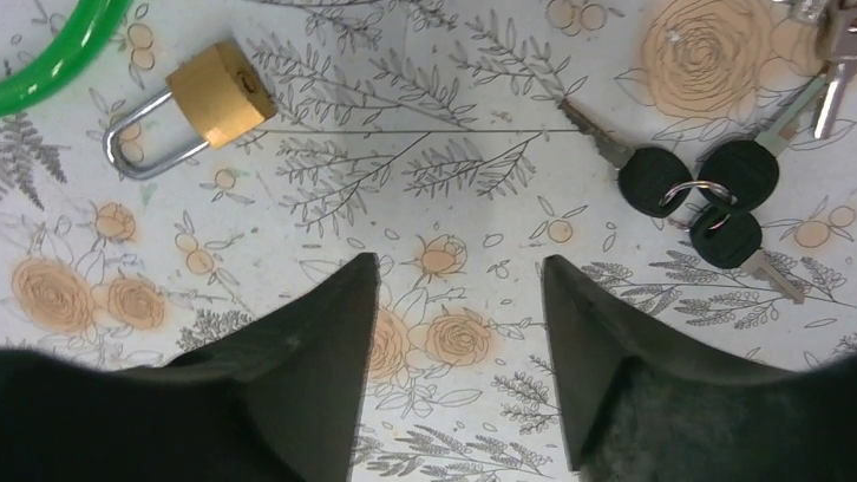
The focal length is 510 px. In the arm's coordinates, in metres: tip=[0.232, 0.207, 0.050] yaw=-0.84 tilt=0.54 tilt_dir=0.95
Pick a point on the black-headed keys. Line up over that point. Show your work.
Black-headed keys: at (738, 173)
Where the gripper would land: (477, 210)
Gap right in the picture ≈ 0.087 m
Gap up in the picture ≈ 0.020 m
Picture right, in the arm's axes = (cos(yaw), sin(yaw)) = (cos(-0.84), sin(-0.84)) = (0.667, -0.745)
Picture up, in the arm's axes = (-sin(yaw), cos(yaw)) = (0.745, 0.667)
Move = gap right × picture right + gap up × picture up = 0.087 × (0.667, -0.745) + 0.020 × (0.745, 0.667) = (0.073, -0.051) m
Target = tip + move = (0.232, 0.207) + (0.073, -0.051) = (0.305, 0.156) m
Length of the move = √(0.073² + (-0.051)²) = 0.089 m
Lined up before moving (within 0.02 m)? 0.089 ≥ 0.02, so no
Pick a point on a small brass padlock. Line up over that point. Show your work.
Small brass padlock: at (205, 104)
Where the gripper would land: (477, 210)
Gap right in the picture ≈ -0.093 m
Gap up in the picture ≈ 0.040 m
Picture right, in the arm's axes = (cos(yaw), sin(yaw)) = (cos(-0.84), sin(-0.84)) = (0.667, -0.745)
Picture up, in the arm's axes = (-sin(yaw), cos(yaw)) = (0.745, 0.667)
Move = gap right × picture right + gap up × picture up = -0.093 × (0.667, -0.745) + 0.040 × (0.745, 0.667) = (-0.032, 0.096) m
Target = tip + move = (0.232, 0.207) + (-0.032, 0.096) = (0.200, 0.303) m
Length of the move = √((-0.032)² + 0.096²) = 0.101 m
Lined up before moving (within 0.02 m)? 0.101 ≥ 0.02, so no
